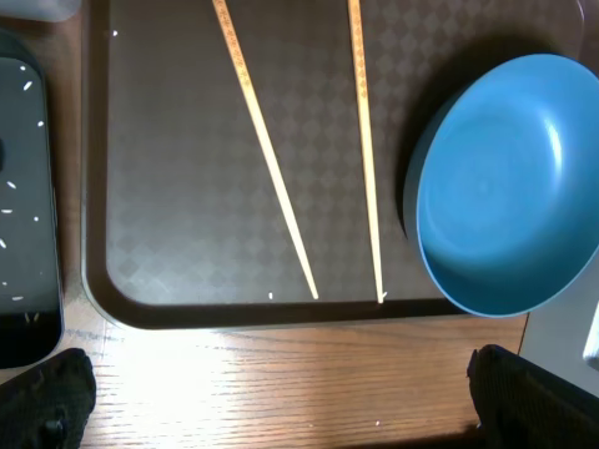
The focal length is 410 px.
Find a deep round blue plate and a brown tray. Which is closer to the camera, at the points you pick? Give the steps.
Deep round blue plate: at (518, 193), depth: about 36.2 cm
Brown tray: at (189, 253), depth: about 28.7 cm
Compare the depths: 28.7 < 36.2
Closer: brown tray
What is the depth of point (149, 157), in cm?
26.5
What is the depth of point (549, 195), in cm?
36.3
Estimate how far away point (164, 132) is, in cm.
26.5
